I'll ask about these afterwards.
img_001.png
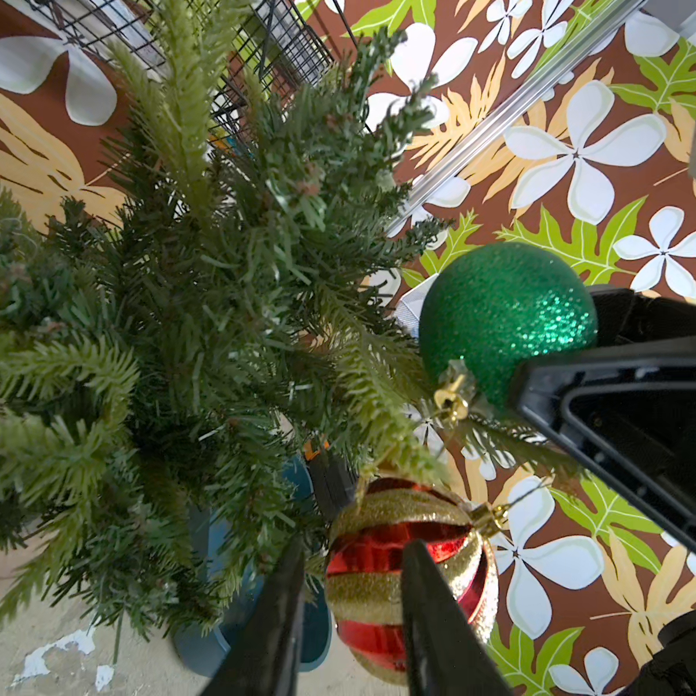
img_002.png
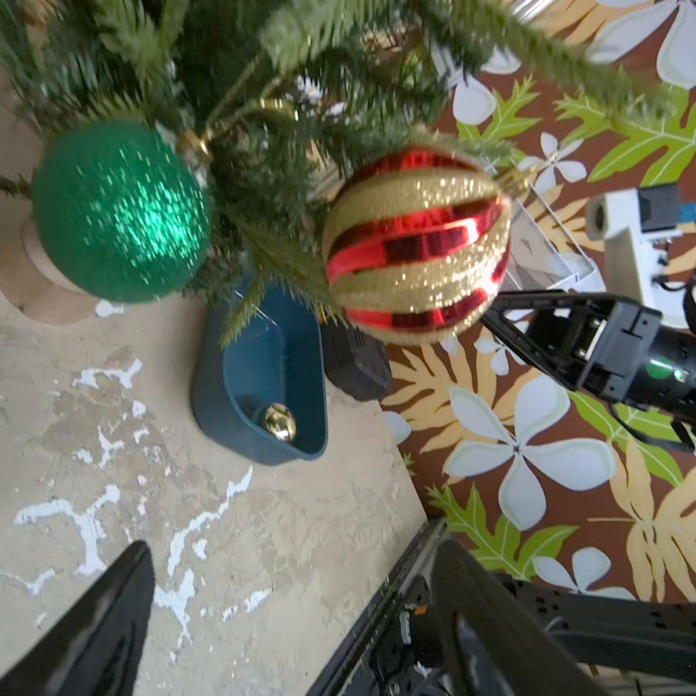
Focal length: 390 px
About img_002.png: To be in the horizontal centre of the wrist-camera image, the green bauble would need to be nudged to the right.
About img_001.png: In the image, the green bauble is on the right.
